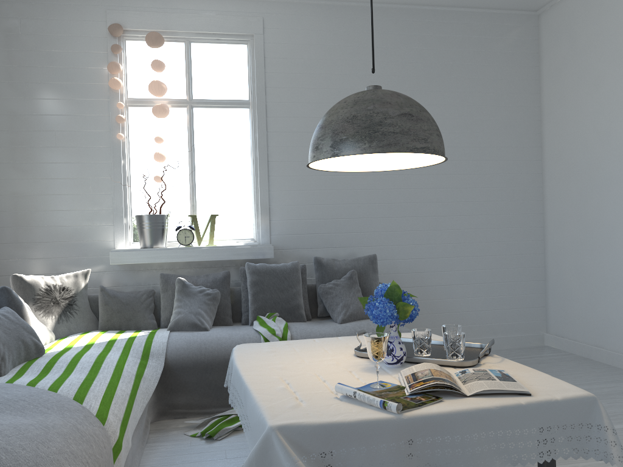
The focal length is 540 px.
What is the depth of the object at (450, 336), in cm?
256.9
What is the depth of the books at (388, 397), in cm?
186.9
